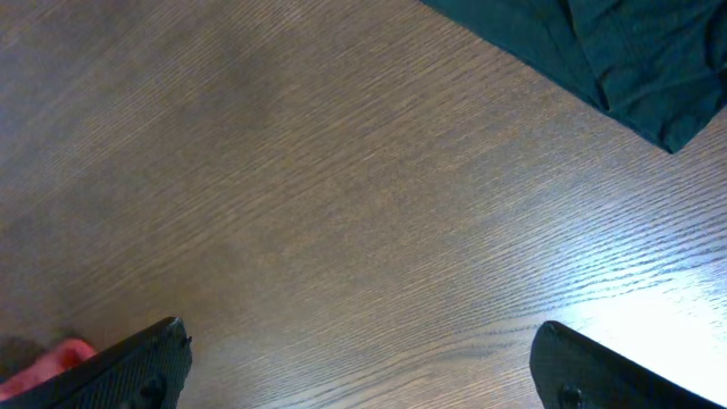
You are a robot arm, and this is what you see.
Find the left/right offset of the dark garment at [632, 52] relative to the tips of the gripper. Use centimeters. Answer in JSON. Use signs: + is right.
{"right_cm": 16.5}
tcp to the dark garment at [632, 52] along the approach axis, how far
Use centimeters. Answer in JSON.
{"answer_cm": 17.1}
